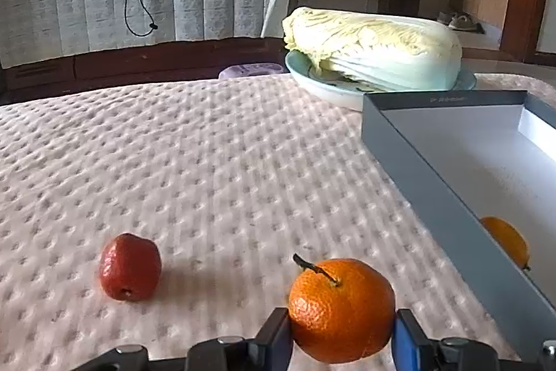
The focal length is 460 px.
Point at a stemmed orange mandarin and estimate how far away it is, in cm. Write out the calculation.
Pixel: (342, 310)
Opposite edges: (338, 363), (344, 258)
Size in pixels = sqrt((344 - 338)**2 + (363 - 258)**2) = 105 px
Actual size ~ 3.5 cm
Depth = focal length * actual size / size in pixels = 460 * 3.5 / 105 = 15.3 cm
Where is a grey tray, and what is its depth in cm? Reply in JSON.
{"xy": [443, 221], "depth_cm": 26.6}
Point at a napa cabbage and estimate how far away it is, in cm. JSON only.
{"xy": [375, 47], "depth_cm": 43.3}
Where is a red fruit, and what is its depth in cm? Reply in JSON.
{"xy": [130, 267], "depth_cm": 20.9}
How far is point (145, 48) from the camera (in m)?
1.52
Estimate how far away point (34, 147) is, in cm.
34.7
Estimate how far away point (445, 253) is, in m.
0.27
